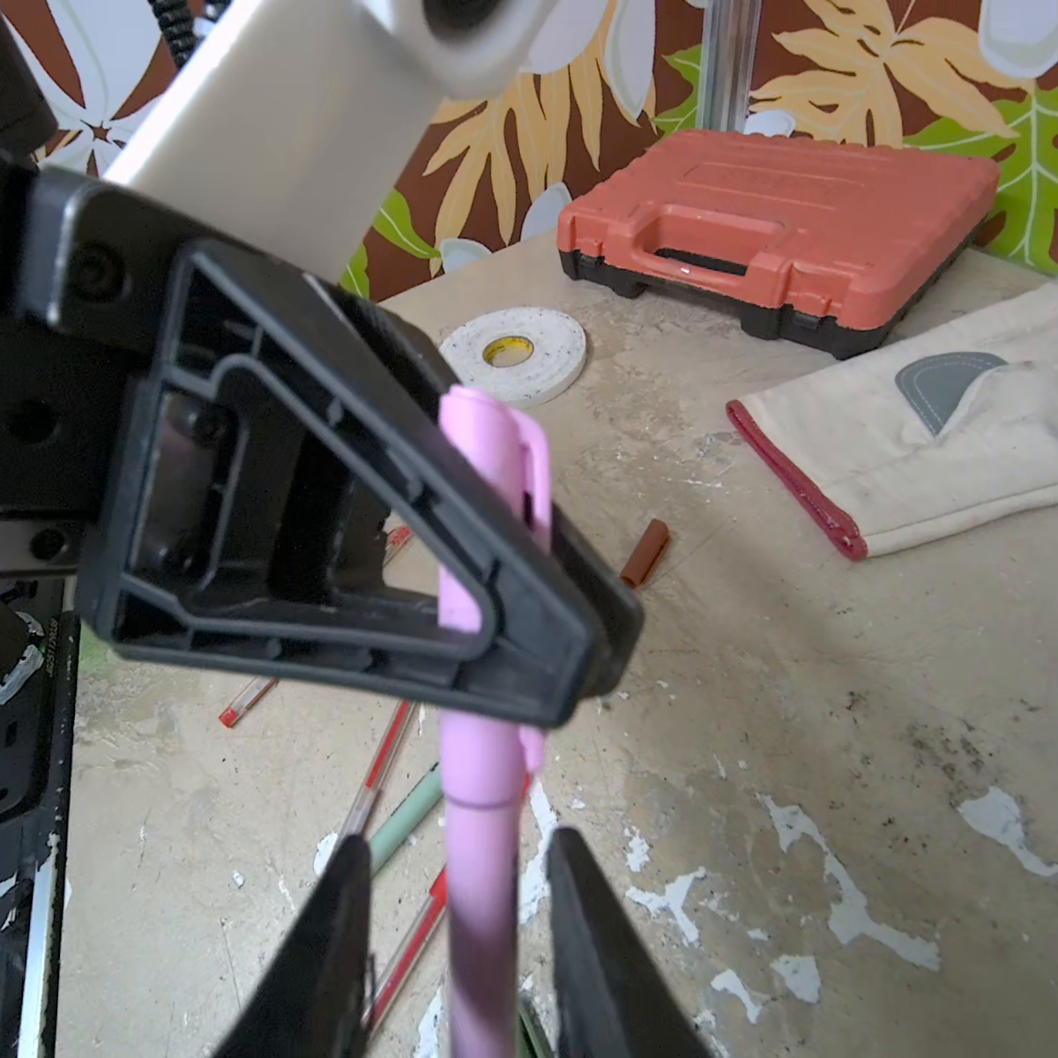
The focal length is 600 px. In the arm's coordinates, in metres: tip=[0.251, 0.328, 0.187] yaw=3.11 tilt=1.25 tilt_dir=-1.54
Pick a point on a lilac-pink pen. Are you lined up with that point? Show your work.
Lilac-pink pen: pixel (493, 751)
Spot straight below the gripper: (455, 867)
Gap right in the picture ≈ 0.009 m
Gap up in the picture ≈ 0.008 m
Picture right, in the arm's axes = (cos(yaw), sin(yaw)) = (cos(3.11), sin(3.11)) = (-1.000, 0.032)
Picture up, in the arm's axes = (-sin(yaw), cos(yaw)) = (-0.032, -1.000)
Move = gap right · picture right + gap up · picture up = 0.009 · (-1.000, 0.032) + 0.008 · (-0.032, -1.000) = (-0.009, -0.008) m
Goal = tip + move = (0.251, 0.328) + (-0.009, -0.008) = (0.242, 0.320) m
Distance to move = √((-0.009)² + (-0.008)²) = 0.012 m
Lined up (within 0.02 m)? 0.012 < 0.02, so yes
